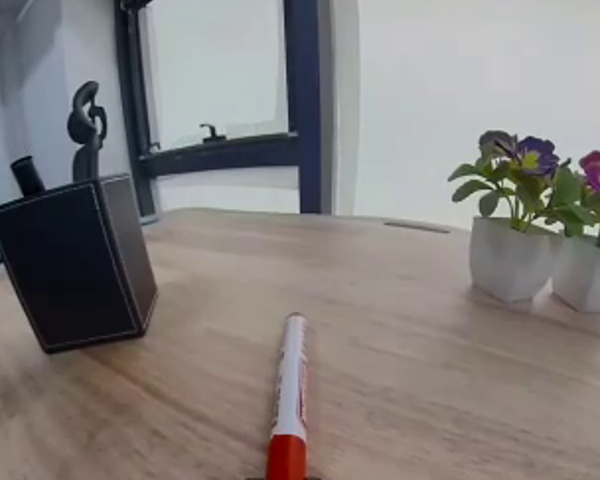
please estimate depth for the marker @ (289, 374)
About 14.0 cm
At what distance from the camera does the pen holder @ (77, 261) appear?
About 17.4 cm
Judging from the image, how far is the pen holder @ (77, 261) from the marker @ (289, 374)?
About 15.9 cm
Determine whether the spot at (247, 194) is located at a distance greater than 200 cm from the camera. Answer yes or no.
No
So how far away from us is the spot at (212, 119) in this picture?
About 117.5 cm
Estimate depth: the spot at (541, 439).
About 10.1 cm
